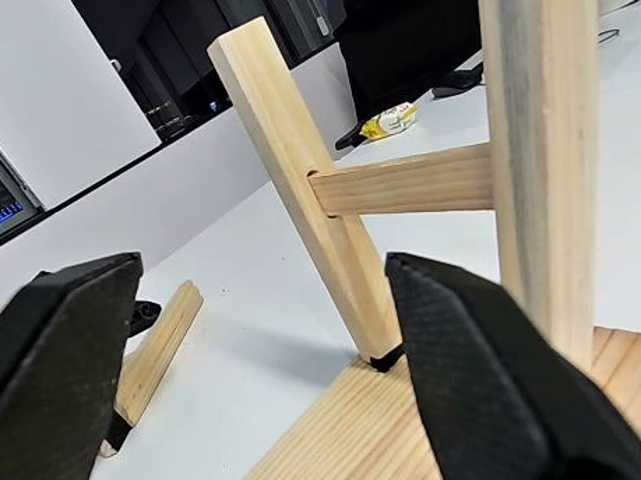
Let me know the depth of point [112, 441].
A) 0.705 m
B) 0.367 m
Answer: B
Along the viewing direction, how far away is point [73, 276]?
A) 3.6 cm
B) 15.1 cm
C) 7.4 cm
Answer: C
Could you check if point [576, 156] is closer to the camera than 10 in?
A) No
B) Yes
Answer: B
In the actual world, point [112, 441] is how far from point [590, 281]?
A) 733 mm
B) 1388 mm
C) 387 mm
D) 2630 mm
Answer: C
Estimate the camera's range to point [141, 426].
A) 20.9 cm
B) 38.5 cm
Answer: B
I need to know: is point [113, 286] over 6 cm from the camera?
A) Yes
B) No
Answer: A
